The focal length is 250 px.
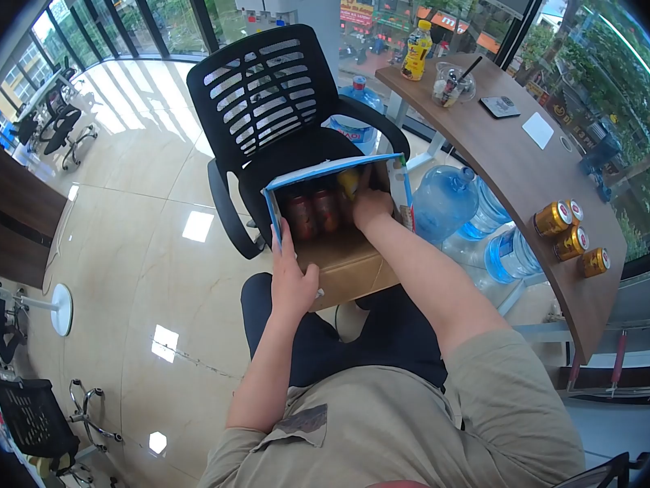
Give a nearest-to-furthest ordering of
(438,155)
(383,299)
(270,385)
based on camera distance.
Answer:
(270,385)
(383,299)
(438,155)

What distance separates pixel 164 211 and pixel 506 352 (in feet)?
5.333

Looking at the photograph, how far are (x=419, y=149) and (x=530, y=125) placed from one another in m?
0.873

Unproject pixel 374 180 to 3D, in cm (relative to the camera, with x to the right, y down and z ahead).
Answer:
(11.4, -14.8, 56.2)

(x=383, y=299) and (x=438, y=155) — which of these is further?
(x=438, y=155)

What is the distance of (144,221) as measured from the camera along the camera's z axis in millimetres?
1239

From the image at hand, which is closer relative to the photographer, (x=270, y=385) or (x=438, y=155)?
(x=270, y=385)

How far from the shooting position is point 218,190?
2.130 feet

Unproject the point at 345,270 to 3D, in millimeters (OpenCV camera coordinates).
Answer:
(37, 49, 463)

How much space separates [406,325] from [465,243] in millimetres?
891

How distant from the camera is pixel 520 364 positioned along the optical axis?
0.172 metres

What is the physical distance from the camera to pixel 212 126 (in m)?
0.614

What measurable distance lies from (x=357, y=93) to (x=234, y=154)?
63.6 cm

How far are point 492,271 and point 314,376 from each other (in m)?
1.110

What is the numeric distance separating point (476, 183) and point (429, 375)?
825mm

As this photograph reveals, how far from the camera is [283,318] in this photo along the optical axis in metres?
0.382

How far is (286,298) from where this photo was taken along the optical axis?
395 millimetres

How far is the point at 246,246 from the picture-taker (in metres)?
0.654

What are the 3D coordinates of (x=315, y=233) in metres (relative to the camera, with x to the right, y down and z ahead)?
(-0.025, -0.028, 0.638)

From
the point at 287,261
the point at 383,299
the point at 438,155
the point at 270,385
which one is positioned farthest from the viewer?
the point at 438,155

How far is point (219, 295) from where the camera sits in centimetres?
113.4

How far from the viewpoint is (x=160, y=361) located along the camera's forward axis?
40.74 inches
